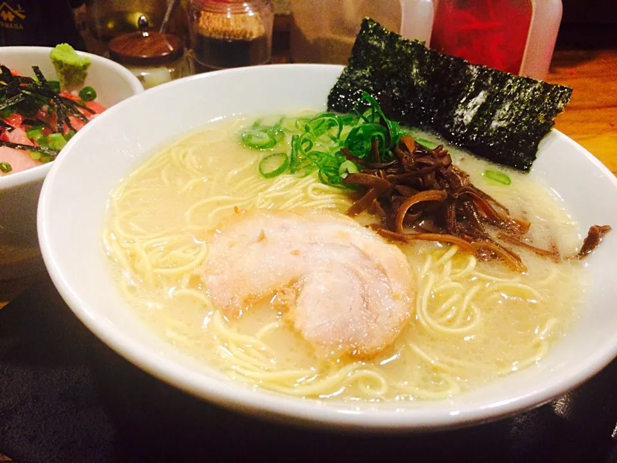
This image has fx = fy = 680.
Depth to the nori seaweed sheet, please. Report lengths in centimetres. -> 27.3
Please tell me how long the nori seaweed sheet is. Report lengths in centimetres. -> 8.5
